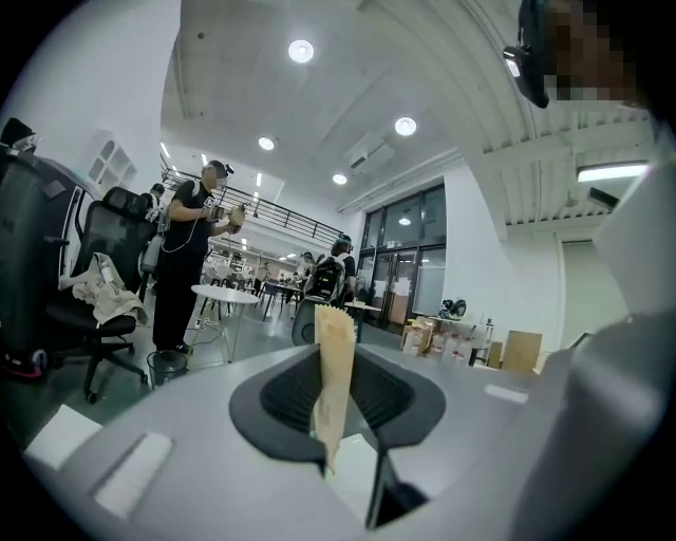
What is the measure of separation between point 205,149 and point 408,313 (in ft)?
29.830

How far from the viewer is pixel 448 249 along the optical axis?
3.138m

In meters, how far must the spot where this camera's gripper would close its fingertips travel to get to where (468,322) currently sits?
3.284

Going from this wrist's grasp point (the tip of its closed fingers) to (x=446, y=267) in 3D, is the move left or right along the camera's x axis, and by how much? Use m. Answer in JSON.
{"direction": "right", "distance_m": 2.434}

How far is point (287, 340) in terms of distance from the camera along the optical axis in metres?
2.157

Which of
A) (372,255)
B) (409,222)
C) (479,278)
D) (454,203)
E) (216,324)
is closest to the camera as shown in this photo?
(216,324)

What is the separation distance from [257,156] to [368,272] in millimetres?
6108

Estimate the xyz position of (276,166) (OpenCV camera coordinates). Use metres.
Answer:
(-2.310, -3.992, 5.389)

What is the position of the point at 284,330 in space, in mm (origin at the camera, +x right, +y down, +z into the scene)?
(-885, 1080, 2604)

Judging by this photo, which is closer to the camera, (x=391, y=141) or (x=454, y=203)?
(x=454, y=203)

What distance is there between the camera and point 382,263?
17.488 ft

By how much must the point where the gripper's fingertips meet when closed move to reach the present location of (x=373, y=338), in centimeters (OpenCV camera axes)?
(83.7, 151.4, 321.2)

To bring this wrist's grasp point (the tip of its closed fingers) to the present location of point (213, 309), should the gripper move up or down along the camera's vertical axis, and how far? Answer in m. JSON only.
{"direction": "down", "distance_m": 0.680}

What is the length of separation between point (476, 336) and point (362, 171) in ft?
18.621

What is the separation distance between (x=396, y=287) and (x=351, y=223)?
3582 mm

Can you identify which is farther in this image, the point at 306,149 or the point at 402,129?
the point at 306,149

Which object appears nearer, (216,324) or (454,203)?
(216,324)

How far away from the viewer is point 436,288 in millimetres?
3516

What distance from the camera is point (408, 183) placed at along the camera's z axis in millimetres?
4484

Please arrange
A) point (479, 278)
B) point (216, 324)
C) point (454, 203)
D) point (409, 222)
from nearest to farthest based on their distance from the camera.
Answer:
1. point (216, 324)
2. point (479, 278)
3. point (454, 203)
4. point (409, 222)

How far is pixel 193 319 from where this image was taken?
165.8cm

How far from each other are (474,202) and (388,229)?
2965 mm

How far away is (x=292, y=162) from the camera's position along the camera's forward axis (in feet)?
17.218

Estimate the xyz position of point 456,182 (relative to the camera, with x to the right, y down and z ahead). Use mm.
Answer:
(3057, -2175, 3146)

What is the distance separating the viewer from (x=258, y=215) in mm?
5648

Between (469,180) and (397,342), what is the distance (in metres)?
4.235

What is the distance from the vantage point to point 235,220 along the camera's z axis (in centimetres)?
105.2
